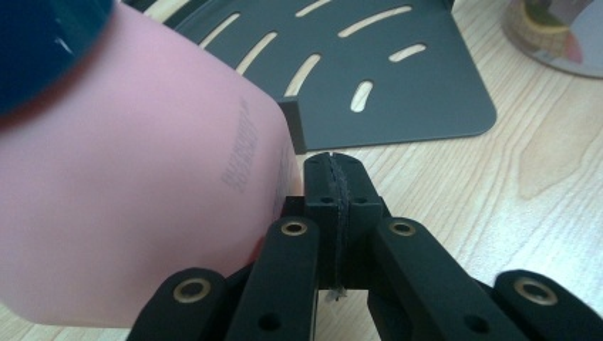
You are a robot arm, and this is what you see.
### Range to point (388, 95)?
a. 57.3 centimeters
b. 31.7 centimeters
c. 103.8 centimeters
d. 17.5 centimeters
d

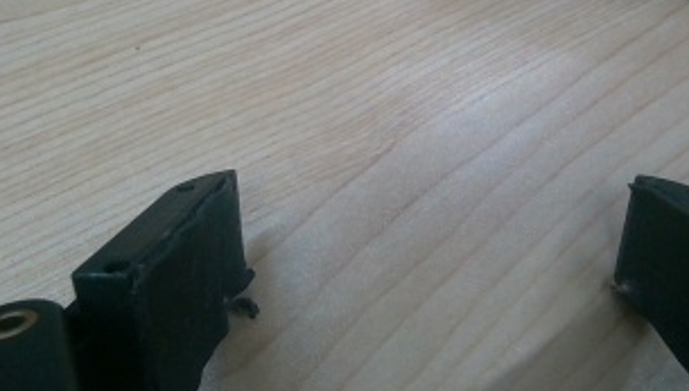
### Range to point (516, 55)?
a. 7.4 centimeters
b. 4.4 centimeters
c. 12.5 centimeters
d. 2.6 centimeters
c

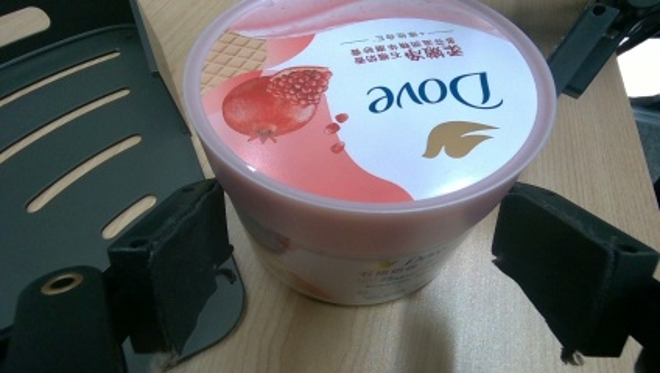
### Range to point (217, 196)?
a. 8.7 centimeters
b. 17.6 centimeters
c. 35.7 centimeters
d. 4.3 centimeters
a

